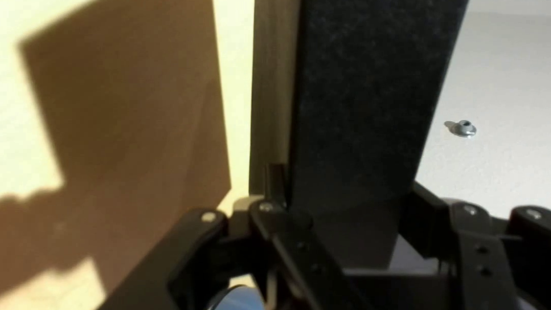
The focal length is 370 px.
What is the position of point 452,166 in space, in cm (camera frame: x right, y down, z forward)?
(46.4, 3.0, 100.4)

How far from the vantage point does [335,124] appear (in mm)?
122

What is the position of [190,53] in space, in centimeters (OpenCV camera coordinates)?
(-6.6, -7.9, 28.7)

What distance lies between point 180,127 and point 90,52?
9.4 cm

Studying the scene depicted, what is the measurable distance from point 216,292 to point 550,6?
1.914 m

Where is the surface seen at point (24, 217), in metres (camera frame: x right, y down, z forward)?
(-0.144, 0.036, 0.211)

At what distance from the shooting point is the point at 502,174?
0.966 m

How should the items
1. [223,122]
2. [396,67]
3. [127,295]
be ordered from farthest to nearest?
[223,122], [396,67], [127,295]

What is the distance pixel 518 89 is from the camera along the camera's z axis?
120.6 cm

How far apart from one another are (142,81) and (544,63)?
57.51 inches

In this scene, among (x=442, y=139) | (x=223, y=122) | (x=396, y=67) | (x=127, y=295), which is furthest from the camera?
(x=442, y=139)

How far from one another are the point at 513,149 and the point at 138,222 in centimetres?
104.2

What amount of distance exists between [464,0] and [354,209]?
0.254ft

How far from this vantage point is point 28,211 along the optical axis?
212 millimetres

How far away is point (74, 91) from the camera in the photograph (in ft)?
0.710

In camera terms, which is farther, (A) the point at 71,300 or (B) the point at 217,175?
(B) the point at 217,175

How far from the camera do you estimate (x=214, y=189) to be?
35.9cm

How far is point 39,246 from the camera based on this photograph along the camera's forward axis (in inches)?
8.77

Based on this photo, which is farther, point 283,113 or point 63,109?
point 63,109

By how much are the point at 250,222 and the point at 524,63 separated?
1503mm

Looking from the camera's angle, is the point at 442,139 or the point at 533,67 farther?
the point at 533,67

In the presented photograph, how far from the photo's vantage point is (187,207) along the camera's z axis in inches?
13.03

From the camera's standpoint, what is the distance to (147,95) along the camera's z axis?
0.263 m
